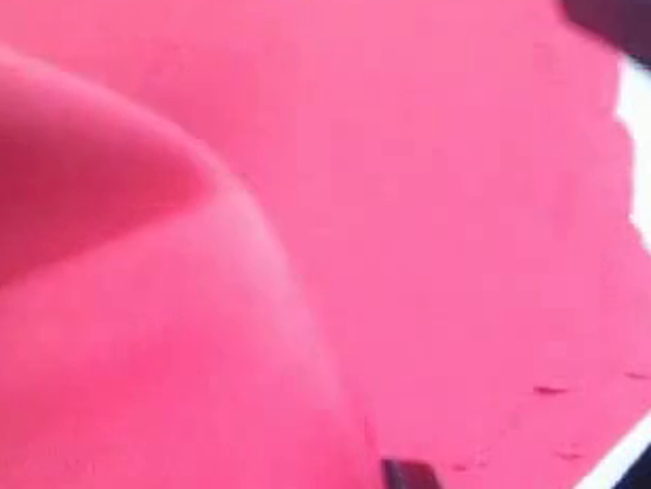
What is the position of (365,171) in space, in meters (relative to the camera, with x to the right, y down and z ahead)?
(0.009, -0.017, 0.238)

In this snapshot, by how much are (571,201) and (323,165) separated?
99 mm

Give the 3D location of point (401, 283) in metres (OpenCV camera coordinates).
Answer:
(0.019, 0.010, 0.257)

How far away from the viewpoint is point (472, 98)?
25.6 centimetres

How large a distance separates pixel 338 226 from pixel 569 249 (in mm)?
95

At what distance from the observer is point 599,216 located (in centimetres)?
30.9

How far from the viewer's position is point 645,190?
1.060 ft

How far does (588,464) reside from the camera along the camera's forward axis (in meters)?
0.345

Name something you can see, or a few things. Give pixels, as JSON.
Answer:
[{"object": "cloth", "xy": [72, 437]}]

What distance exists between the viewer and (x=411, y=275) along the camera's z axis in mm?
259

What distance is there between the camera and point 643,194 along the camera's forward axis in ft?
1.060

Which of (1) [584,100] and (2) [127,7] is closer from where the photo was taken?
(2) [127,7]

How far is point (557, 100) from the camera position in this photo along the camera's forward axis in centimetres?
27.8

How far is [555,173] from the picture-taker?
28.7 cm

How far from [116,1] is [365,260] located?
8.9 cm

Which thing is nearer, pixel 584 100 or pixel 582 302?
pixel 584 100

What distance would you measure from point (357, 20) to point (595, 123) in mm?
100

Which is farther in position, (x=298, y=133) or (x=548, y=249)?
(x=548, y=249)
